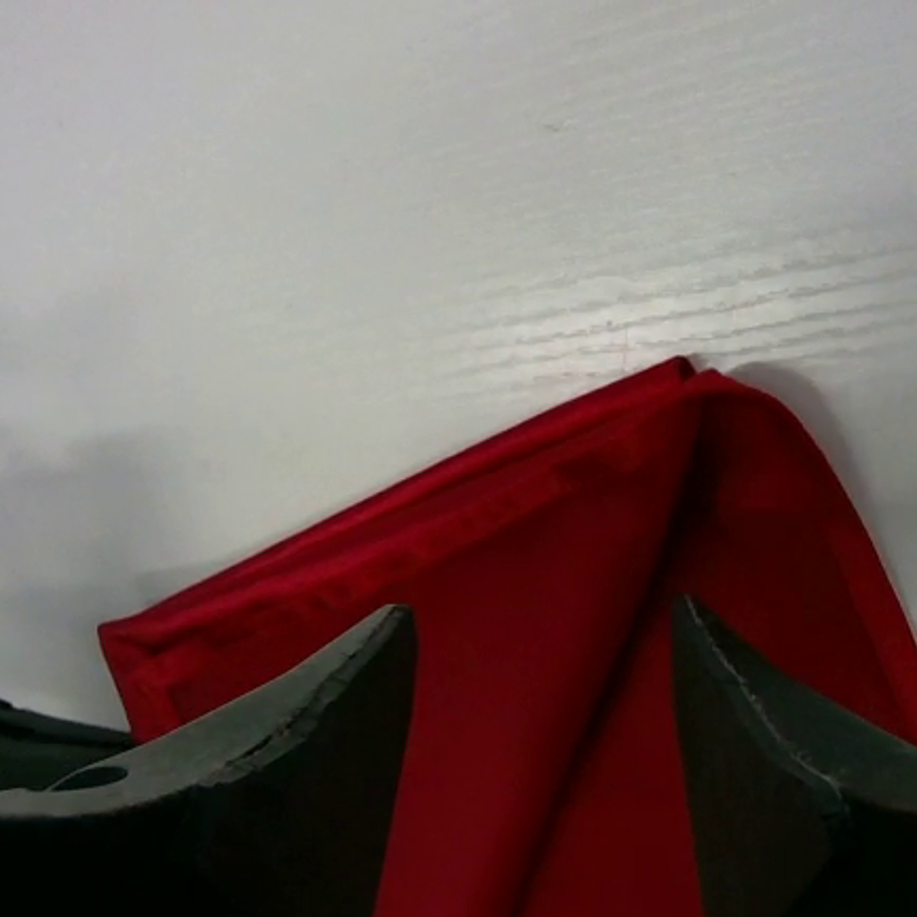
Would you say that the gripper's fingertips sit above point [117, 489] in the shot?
No.

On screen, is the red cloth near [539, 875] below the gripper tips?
Yes.

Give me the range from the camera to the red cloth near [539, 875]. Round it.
Approximately 24 cm.

